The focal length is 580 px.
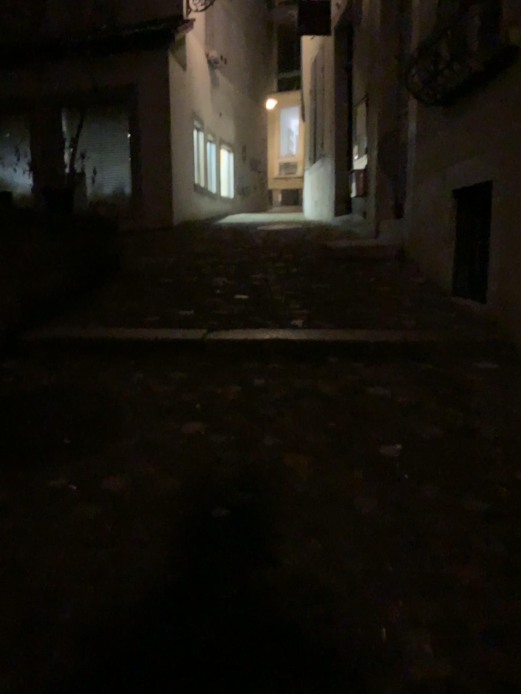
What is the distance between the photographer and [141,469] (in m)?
2.16

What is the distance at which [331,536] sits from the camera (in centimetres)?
185

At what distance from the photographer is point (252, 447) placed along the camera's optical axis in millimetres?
2316

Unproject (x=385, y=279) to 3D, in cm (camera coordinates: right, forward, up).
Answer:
(99, 459, 47)

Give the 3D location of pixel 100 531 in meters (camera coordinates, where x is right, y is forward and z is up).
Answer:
(-0.50, 1.84, -0.61)

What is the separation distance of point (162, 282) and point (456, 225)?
2.21 meters

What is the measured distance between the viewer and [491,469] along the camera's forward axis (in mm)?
2154

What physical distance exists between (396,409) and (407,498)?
0.63m

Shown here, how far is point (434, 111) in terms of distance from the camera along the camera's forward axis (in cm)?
441

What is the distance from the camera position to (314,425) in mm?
2471

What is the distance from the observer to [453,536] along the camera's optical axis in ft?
6.00

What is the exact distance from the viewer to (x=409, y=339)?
3262mm

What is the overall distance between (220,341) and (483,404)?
4.64ft

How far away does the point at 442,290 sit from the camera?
4.28 m

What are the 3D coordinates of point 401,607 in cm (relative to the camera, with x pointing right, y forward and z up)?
(38, 158, -72)

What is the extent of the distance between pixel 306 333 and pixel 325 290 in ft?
3.25

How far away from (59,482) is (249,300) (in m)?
2.18
